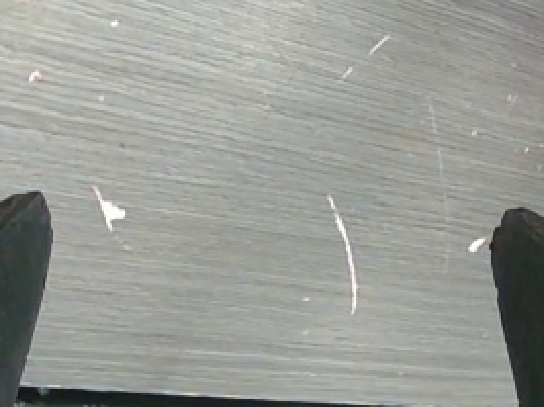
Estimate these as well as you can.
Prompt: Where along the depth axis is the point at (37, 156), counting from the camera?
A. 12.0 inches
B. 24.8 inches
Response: A. 12.0 inches

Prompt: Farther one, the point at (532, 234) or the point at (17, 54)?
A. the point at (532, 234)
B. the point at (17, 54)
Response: B. the point at (17, 54)

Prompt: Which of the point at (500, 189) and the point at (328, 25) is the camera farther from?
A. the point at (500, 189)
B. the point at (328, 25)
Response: A. the point at (500, 189)

